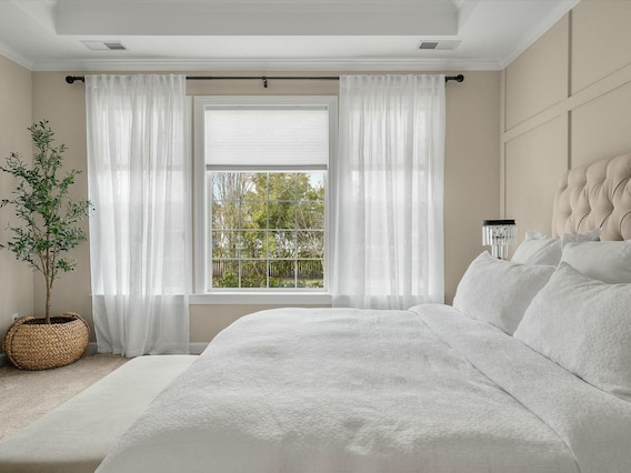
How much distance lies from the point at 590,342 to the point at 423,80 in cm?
334

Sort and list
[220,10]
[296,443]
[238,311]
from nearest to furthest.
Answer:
[296,443], [220,10], [238,311]

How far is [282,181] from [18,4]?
2396 mm

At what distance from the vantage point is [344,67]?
14.2 feet

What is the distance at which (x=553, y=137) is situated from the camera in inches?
134

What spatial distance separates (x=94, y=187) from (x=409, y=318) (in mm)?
3166

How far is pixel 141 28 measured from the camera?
374 centimetres

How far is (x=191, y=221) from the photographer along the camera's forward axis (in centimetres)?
439

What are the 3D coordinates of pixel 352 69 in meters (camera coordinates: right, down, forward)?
(0.34, -1.53, 4.34)

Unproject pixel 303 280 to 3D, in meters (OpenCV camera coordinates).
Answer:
(-0.11, 0.42, 4.56)

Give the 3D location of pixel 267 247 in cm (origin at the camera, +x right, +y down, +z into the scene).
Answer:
(-46, 10, 456)

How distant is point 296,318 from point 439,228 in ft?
7.27

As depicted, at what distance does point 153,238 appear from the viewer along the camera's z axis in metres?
4.25

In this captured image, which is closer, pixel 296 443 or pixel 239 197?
pixel 296 443

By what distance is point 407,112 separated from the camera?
425 centimetres

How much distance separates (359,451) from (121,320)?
3707 millimetres

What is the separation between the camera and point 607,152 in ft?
8.97

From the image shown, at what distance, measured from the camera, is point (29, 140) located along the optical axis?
14.3 ft

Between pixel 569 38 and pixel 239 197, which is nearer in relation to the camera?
pixel 569 38

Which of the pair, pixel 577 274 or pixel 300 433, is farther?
pixel 577 274

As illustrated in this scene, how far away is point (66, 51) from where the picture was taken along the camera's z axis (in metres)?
4.13

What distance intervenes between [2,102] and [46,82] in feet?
1.64

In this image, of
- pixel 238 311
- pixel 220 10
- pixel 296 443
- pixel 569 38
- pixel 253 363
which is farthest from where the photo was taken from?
pixel 238 311
